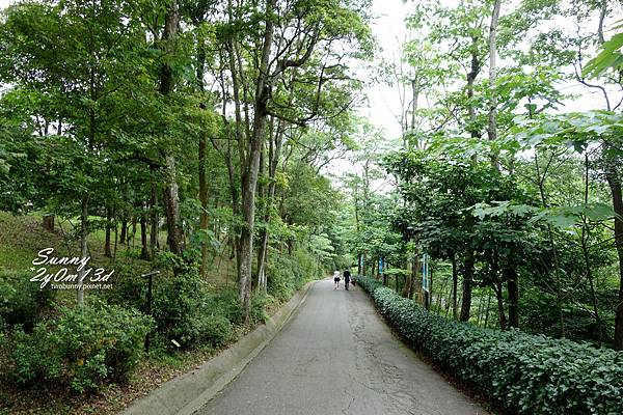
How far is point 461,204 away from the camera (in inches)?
287

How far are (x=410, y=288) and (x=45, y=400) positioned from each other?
553 inches

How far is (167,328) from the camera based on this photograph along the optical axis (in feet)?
19.3

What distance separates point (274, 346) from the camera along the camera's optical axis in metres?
8.64

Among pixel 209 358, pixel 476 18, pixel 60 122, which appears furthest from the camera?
pixel 476 18

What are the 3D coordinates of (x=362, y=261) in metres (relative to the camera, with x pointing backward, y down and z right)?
(-35.25, 5.72, 5.39)

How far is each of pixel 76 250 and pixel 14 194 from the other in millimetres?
9058

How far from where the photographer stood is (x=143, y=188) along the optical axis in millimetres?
7289

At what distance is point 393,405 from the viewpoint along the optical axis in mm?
5105

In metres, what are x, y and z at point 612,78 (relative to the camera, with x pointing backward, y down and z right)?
(-6.32, -2.43, 5.65)

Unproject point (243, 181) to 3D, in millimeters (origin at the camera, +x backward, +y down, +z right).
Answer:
(-10578, -833, -2141)

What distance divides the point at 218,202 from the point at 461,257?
15.5 m

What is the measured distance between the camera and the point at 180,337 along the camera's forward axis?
5934 mm

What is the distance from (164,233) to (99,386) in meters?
20.4

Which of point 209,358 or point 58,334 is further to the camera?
point 209,358

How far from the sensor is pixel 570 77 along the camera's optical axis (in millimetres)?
6176

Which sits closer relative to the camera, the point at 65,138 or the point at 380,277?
the point at 65,138

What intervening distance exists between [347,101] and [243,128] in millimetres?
3838

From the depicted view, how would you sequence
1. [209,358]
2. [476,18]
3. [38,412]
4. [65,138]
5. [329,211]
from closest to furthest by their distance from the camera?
[38,412]
[65,138]
[209,358]
[476,18]
[329,211]

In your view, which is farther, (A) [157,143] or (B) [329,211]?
(B) [329,211]

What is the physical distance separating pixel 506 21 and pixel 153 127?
9604mm

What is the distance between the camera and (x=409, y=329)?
360 inches

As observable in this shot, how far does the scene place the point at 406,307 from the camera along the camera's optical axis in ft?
34.3
